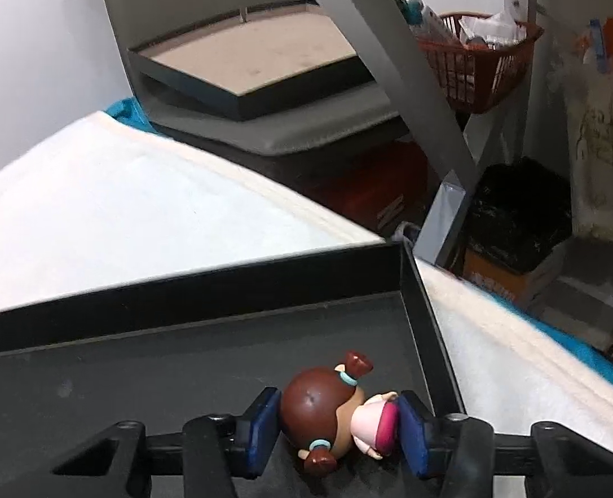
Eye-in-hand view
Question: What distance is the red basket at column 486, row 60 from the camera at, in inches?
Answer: About 14.2 inches from the camera.

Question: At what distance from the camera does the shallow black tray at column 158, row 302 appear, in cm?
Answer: The shallow black tray at column 158, row 302 sits about 19.9 centimetres away.

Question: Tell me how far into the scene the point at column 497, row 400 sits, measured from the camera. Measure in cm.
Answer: About 14.6 centimetres from the camera.

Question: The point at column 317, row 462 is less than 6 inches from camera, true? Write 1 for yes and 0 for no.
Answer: 1

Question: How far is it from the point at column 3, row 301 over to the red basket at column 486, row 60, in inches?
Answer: 18.9 inches or so.

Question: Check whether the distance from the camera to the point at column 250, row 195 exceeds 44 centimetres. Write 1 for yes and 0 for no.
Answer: 0

